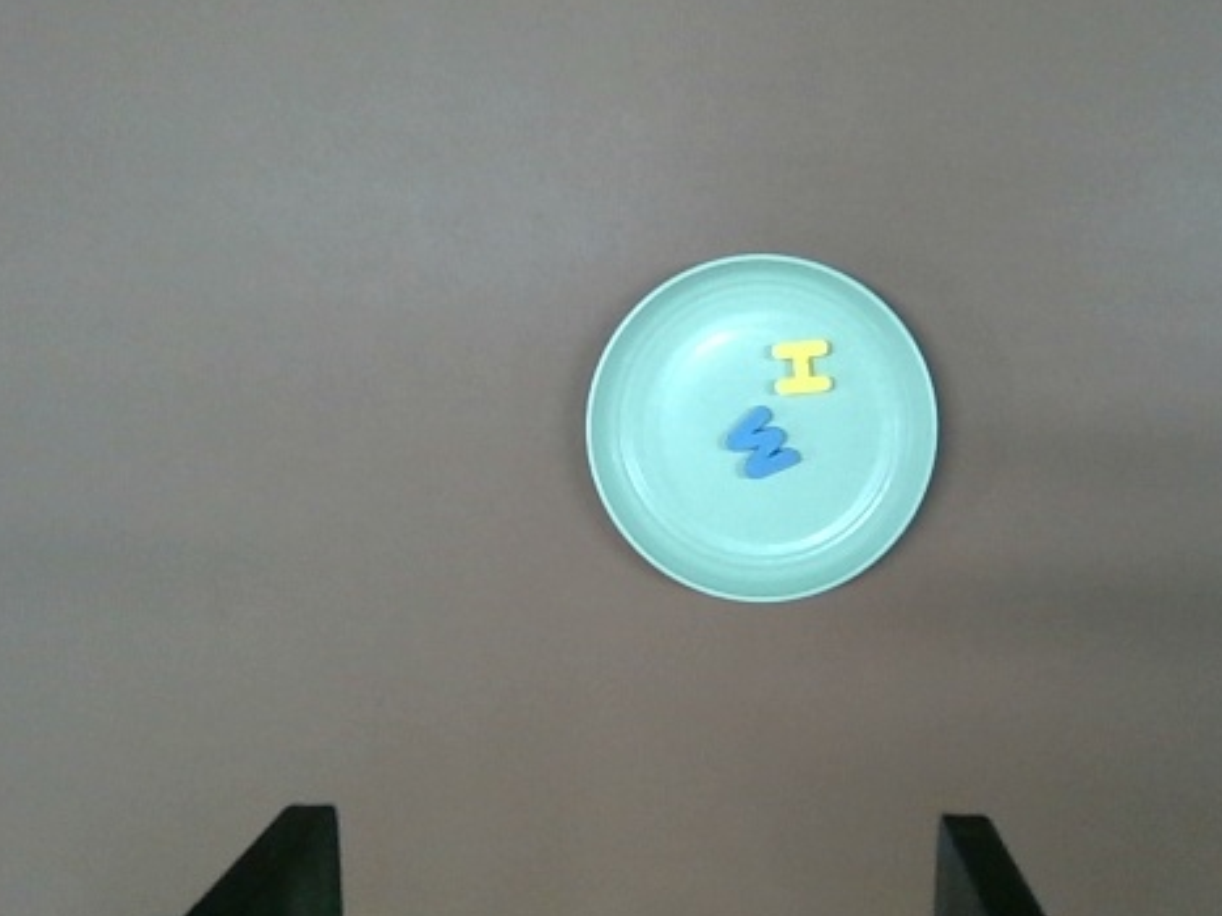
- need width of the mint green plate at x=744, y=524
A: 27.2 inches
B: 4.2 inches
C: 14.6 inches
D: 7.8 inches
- D
